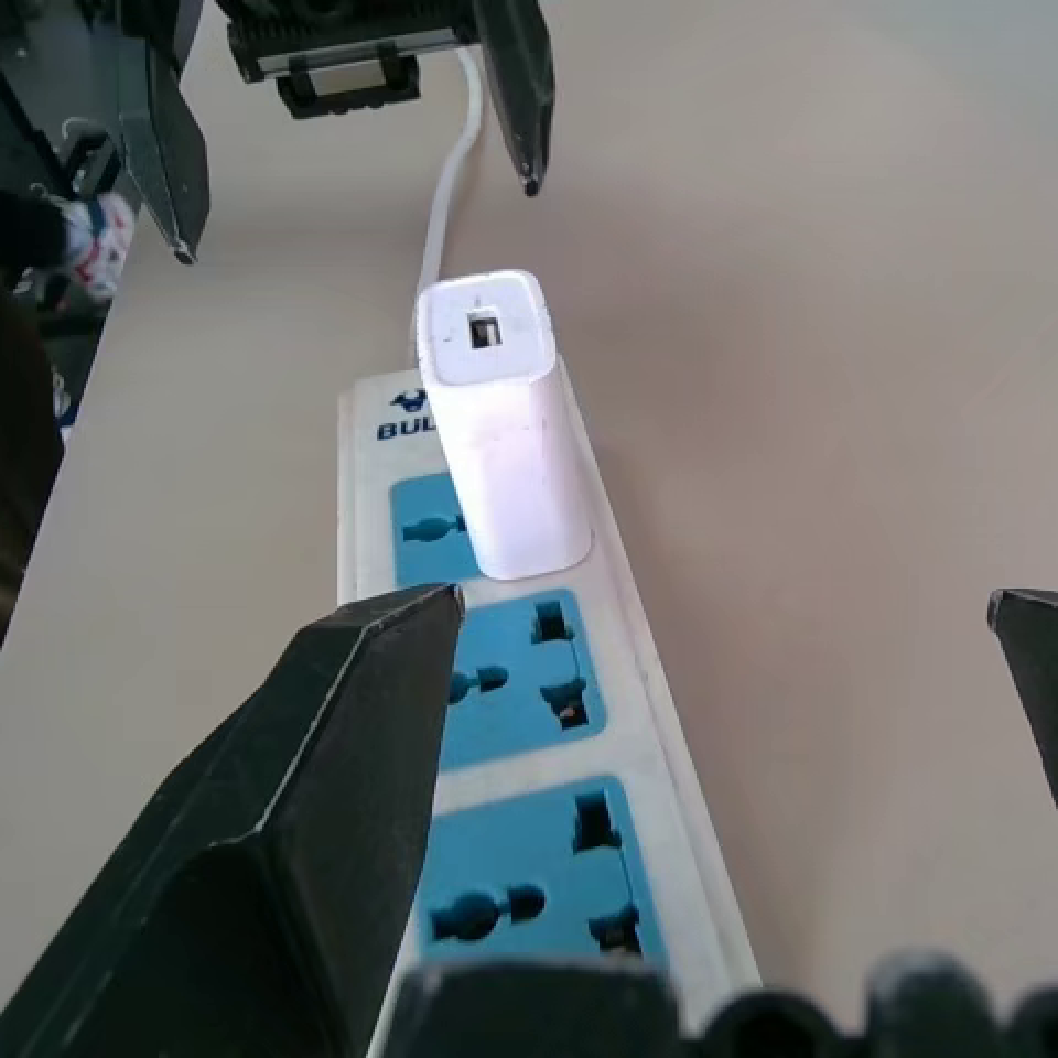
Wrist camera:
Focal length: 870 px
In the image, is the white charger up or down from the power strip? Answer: up
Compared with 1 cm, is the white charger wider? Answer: Yes.
